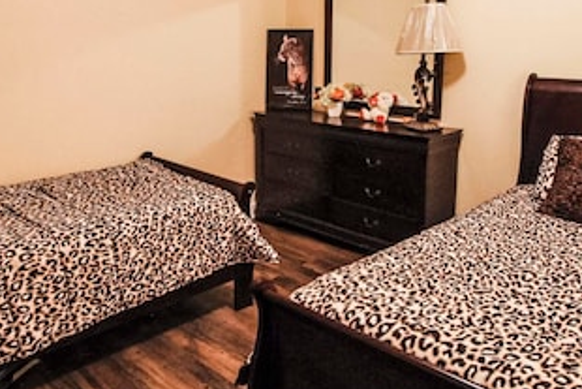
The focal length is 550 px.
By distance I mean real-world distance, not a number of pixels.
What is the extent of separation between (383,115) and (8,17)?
2.30 metres

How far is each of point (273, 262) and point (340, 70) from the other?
1724 millimetres

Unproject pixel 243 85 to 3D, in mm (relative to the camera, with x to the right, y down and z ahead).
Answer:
(-367, -845, 4166)

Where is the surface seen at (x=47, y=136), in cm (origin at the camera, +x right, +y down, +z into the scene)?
(-142, -35, 319)

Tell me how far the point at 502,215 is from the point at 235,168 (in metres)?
2.23

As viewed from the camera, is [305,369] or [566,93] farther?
[566,93]

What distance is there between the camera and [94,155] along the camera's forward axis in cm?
344

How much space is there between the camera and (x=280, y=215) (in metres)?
4.12

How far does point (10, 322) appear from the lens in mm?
2148

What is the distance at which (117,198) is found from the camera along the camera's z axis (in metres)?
2.82

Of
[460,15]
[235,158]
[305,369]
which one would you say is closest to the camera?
[305,369]

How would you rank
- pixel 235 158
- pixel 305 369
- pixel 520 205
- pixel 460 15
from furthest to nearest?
pixel 235 158 > pixel 460 15 > pixel 520 205 > pixel 305 369

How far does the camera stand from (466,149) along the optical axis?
3483 mm

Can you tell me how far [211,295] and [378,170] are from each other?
1.23 metres

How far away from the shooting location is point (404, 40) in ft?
10.8

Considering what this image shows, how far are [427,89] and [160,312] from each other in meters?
2.09

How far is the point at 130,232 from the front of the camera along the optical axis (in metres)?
2.49

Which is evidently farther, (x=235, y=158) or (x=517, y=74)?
(x=235, y=158)

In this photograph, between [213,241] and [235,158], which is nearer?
[213,241]

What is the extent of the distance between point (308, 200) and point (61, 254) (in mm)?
1924

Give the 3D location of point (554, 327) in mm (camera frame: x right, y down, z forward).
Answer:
(752, 370, 1657)

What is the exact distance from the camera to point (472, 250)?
220cm

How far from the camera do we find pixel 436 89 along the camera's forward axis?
350cm
